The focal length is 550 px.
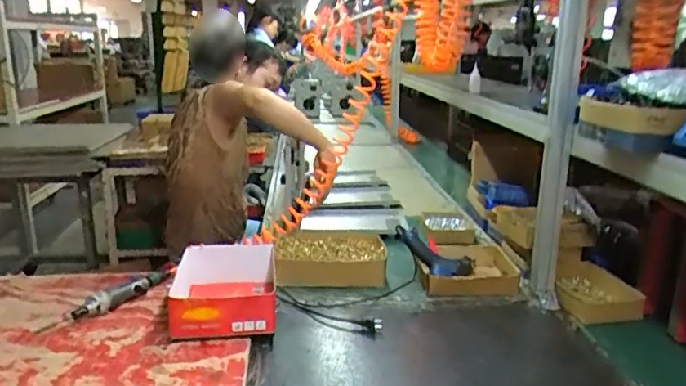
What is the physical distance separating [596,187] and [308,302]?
1.361m

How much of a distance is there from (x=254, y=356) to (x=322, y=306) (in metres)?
0.249

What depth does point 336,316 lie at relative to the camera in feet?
3.829

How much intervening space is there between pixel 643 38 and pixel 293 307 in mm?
1203

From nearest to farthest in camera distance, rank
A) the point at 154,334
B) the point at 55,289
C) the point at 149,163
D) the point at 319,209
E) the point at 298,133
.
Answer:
1. the point at 154,334
2. the point at 55,289
3. the point at 298,133
4. the point at 319,209
5. the point at 149,163

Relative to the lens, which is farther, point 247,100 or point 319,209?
point 319,209

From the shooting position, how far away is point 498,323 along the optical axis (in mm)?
1155

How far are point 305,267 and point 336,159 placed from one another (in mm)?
446

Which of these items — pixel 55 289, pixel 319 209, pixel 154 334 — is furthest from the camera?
pixel 319 209

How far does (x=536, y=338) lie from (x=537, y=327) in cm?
5.5

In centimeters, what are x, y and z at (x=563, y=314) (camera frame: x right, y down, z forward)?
(48.8, 26.9, 121.1)

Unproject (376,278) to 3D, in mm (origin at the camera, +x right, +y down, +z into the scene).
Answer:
(80, 207, 1328)

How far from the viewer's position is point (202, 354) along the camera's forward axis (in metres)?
1.010

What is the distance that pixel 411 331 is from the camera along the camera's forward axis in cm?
112.4

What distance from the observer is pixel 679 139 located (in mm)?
842

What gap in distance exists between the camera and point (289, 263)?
1.321m

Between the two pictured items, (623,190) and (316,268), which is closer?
(316,268)

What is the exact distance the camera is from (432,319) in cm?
117.1

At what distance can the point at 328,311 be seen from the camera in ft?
3.931

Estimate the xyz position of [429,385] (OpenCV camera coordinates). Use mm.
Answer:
(151, 334, 948)

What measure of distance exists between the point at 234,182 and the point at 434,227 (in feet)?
2.383

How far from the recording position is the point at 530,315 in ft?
3.948

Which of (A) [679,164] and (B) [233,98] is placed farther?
(B) [233,98]
